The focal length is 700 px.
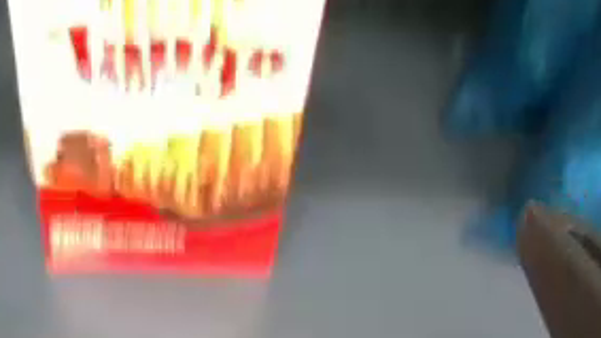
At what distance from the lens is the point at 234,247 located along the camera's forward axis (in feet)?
0.911

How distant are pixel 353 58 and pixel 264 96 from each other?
21.2 centimetres

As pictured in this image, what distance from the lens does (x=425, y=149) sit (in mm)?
374

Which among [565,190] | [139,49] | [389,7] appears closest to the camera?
[139,49]

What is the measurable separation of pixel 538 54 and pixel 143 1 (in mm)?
232

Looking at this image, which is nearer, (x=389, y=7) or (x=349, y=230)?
(x=349, y=230)

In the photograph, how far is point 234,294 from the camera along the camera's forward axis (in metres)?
0.278

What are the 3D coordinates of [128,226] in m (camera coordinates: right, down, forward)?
(-0.067, 0.022, 0.261)

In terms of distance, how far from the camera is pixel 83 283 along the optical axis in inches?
10.58

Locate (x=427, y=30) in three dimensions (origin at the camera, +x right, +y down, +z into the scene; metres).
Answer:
(0.078, -0.087, 0.474)

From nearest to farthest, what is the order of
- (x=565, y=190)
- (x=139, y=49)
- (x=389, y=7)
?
(x=139, y=49), (x=565, y=190), (x=389, y=7)

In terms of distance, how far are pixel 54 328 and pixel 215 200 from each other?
0.078 m

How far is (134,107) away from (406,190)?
161mm

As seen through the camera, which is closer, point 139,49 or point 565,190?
point 139,49

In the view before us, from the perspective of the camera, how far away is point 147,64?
0.718ft

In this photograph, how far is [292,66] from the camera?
0.229 meters

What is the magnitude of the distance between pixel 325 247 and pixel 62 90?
0.137 m

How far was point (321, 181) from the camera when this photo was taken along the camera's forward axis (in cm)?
34.2

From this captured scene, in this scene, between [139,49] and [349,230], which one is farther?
[349,230]

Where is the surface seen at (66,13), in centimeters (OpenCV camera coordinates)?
(-7.0, -4.5, 20.3)

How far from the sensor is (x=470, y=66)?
402mm

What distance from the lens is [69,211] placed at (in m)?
0.252

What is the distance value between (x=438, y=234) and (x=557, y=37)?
0.118 metres
